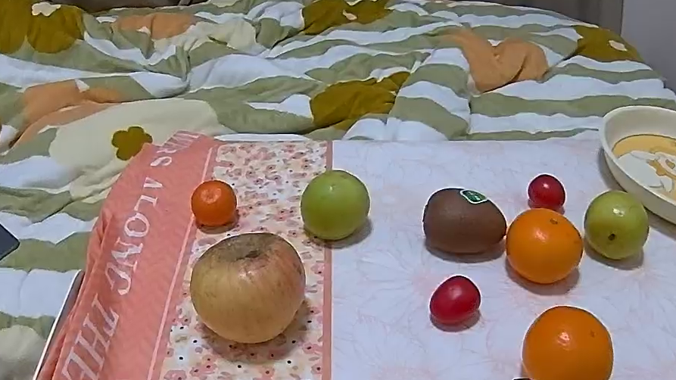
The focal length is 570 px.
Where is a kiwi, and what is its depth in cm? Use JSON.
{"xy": [462, 220], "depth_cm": 39.7}
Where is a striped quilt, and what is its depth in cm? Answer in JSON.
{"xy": [42, 98], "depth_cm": 93.5}
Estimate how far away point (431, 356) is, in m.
0.350
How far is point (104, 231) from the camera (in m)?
0.425
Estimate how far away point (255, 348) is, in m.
0.361
